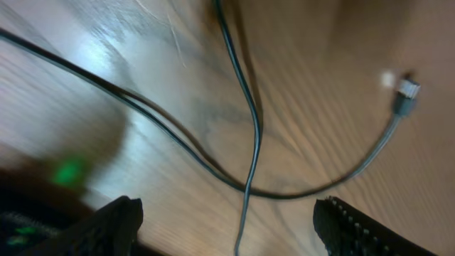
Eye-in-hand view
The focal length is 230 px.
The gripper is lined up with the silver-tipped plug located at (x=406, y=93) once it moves 151 mm to the right and 13 mm up.
